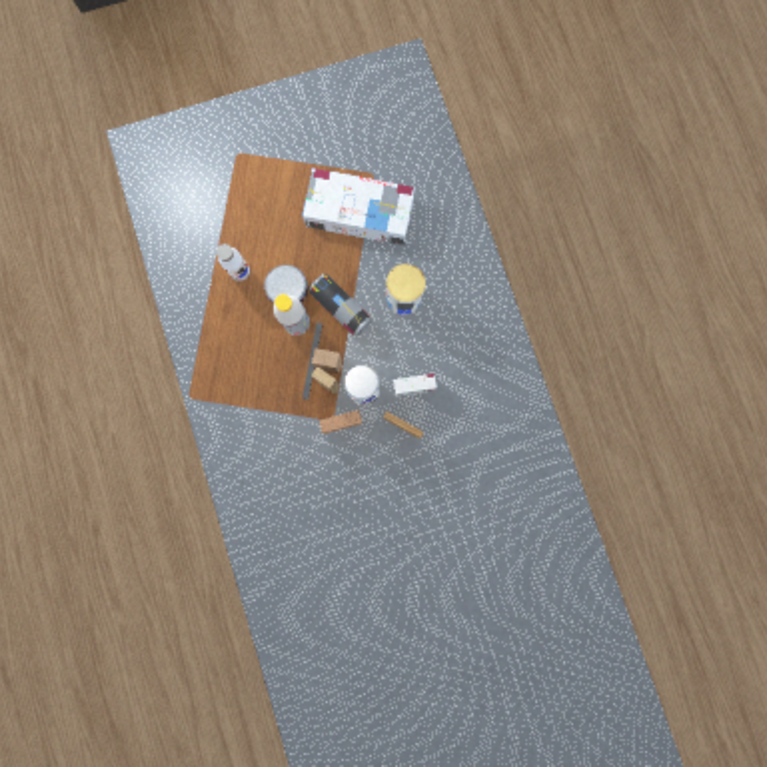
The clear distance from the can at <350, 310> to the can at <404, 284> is 45 millimeters.
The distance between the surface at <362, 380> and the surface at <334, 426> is 118 millimeters.
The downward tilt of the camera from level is 83 degrees.
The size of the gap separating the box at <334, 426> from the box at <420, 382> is 78 millimeters.
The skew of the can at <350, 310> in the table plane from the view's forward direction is 46 degrees.
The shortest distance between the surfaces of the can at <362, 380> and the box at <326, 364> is 25 millimeters.
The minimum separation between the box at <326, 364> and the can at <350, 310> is 51 millimeters.
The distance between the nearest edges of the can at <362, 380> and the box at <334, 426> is 14 millimeters.
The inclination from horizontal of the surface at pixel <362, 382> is 0 degrees.
